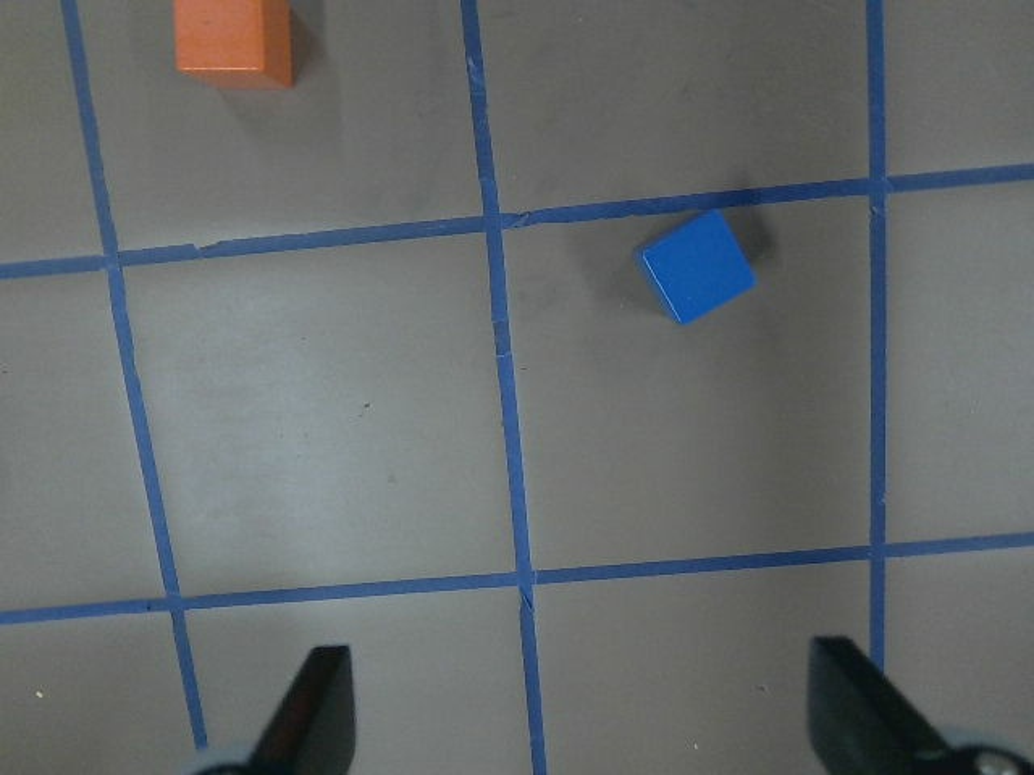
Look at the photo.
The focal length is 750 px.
> Width across the blue block at x=698, y=270, please.
about 51 millimeters
